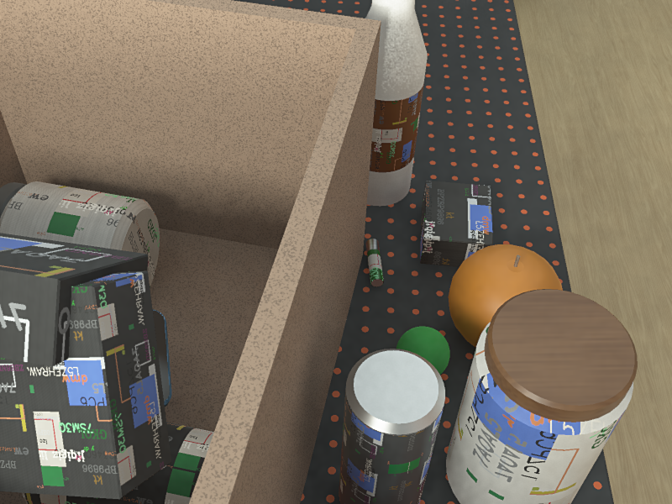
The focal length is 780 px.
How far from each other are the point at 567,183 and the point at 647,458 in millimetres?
641

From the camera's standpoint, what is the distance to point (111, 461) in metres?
0.34

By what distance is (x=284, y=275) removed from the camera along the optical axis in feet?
1.14

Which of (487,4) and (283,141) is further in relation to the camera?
(487,4)

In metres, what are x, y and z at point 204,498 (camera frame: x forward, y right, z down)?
(0.278, -0.047, 0.088)

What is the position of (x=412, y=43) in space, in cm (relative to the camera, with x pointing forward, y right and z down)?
(58.3, 5.7, -15.6)

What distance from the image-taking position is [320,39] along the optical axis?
493 millimetres

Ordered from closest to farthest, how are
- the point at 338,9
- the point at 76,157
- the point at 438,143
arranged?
the point at 76,157 → the point at 438,143 → the point at 338,9

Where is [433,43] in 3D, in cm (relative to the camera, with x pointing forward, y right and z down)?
(86.6, 10.9, -23.2)

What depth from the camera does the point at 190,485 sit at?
44.3 cm

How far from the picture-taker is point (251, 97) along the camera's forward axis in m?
0.54

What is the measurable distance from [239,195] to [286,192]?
1.55 inches

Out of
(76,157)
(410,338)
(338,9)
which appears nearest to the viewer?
(410,338)

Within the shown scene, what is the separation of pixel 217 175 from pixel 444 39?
1.269 ft

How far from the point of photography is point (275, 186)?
1.959 ft

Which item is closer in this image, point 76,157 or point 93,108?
point 93,108

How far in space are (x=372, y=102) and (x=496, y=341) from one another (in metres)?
0.19

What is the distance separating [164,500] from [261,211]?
0.25 metres

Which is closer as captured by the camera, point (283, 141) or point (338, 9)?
point (283, 141)

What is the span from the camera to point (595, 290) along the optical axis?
1477 millimetres

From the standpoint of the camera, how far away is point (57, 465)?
35.1cm

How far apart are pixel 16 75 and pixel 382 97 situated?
0.892ft

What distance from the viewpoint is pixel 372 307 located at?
0.62 meters
